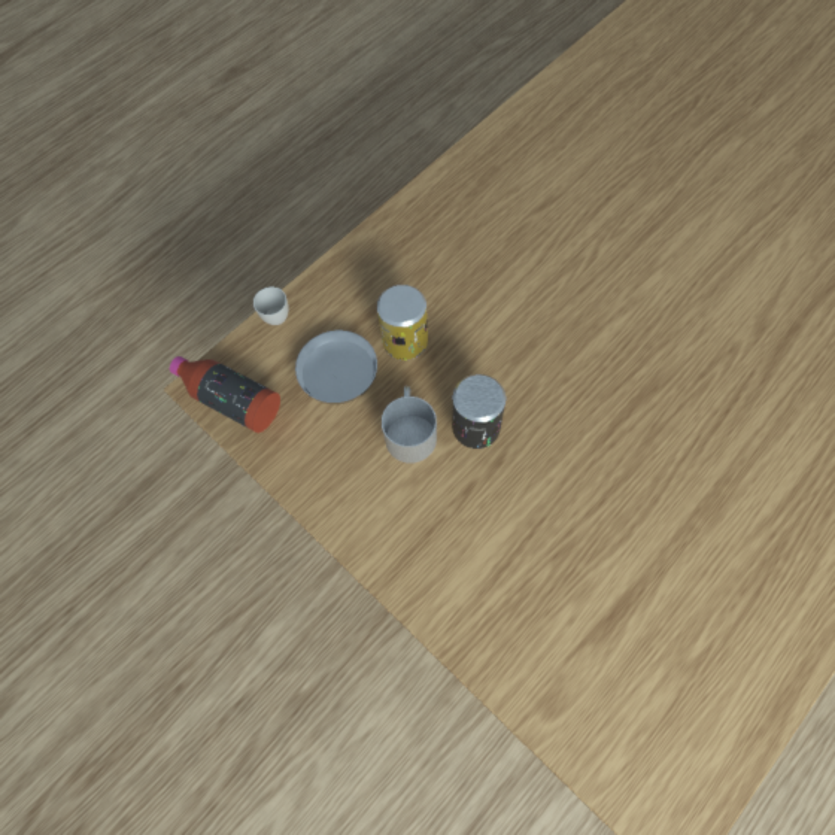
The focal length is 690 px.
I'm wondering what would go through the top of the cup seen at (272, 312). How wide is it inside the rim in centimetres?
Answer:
5 cm.
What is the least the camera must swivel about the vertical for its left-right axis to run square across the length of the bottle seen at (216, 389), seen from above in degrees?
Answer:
56°.
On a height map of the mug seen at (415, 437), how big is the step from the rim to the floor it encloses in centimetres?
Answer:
6 cm.
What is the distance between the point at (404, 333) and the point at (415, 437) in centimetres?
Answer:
16 cm.
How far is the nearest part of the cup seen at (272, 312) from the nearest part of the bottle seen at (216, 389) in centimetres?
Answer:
10 cm.
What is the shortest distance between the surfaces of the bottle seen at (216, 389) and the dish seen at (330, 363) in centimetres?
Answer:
4 cm.
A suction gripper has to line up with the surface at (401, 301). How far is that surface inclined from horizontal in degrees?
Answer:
0°.
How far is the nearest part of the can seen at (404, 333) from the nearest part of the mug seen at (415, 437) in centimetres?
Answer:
7 cm.
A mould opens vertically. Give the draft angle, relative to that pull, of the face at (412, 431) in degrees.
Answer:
90°.
